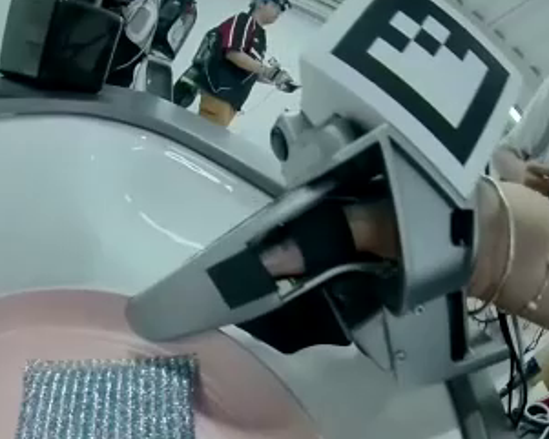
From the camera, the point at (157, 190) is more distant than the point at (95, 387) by 12 cm.
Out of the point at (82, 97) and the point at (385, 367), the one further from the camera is the point at (82, 97).
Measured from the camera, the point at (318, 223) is 10 cm away.
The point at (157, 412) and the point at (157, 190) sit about 17 cm from each other.
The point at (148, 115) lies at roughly 21 cm from the camera.
